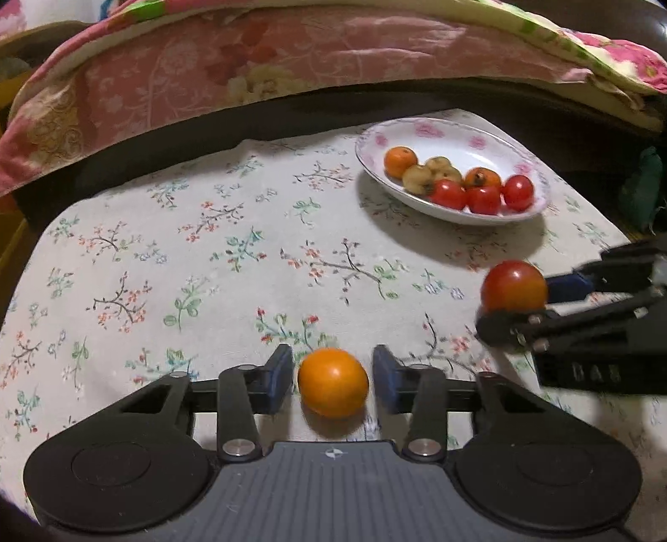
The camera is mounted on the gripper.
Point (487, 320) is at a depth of 16 cm.
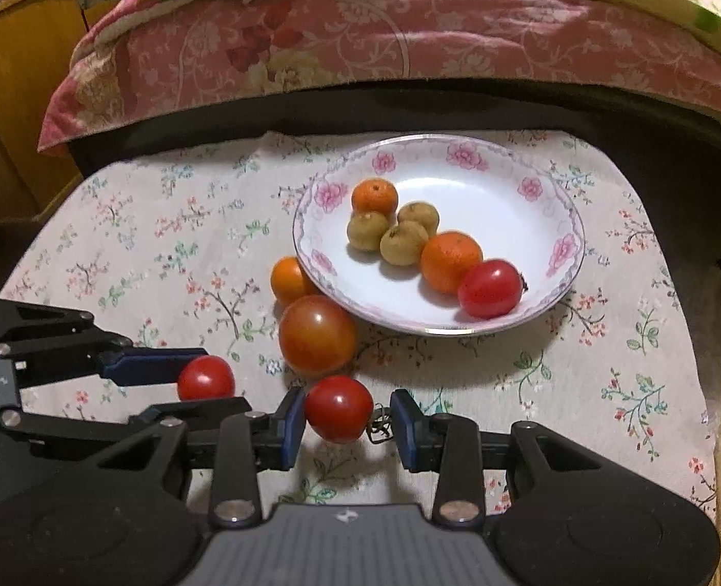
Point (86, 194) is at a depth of 37 cm.
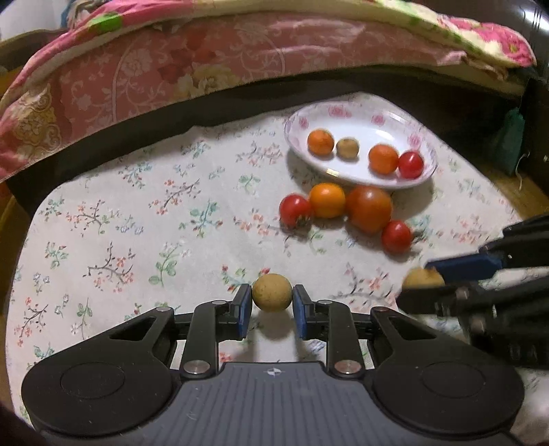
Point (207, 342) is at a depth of 8 cm.
